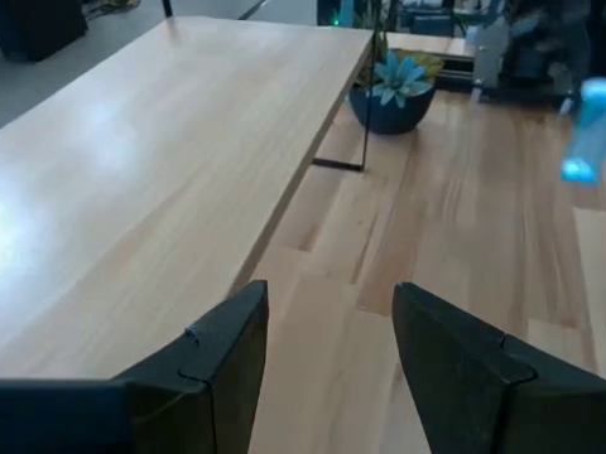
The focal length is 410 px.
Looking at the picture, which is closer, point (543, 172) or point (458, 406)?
point (458, 406)

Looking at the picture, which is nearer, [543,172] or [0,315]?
[0,315]

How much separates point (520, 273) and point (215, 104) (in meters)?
0.275

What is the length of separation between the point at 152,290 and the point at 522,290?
288 mm

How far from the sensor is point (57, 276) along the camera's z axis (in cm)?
16.9

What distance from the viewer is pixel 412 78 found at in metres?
0.413

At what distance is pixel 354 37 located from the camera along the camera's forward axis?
1.099ft

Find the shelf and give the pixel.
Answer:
(110, 177)

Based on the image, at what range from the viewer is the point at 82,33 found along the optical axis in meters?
3.114

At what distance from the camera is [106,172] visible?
0.220 metres

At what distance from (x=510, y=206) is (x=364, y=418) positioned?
25.4cm

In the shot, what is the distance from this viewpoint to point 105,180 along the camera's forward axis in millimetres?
214

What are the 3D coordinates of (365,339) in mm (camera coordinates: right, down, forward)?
(46, 83, 301)

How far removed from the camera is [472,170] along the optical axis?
43.6cm

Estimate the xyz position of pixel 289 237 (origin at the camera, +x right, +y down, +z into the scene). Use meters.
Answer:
(-0.012, 0.010, 0.379)

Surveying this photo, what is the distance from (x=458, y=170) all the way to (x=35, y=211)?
38.5cm

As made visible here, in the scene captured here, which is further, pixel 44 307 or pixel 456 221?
pixel 456 221

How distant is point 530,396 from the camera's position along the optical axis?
0.055m
